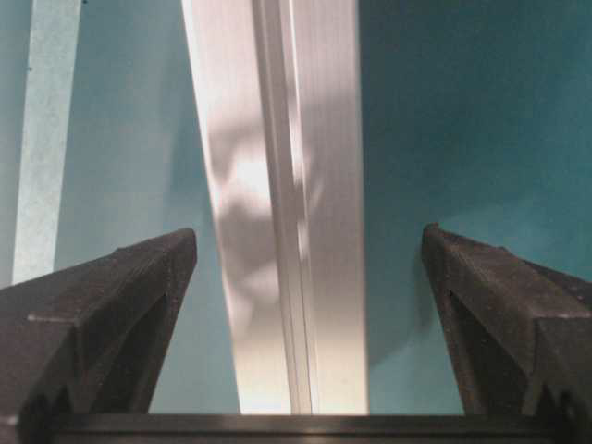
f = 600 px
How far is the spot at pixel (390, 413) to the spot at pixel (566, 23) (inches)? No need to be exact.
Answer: They're about 5 in apart.
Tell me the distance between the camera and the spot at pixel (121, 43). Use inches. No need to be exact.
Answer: 6 in.
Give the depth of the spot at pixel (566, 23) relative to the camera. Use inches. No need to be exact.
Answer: Roughly 6 in from the viewpoint.
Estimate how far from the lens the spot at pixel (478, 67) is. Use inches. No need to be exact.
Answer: Approximately 6 in.
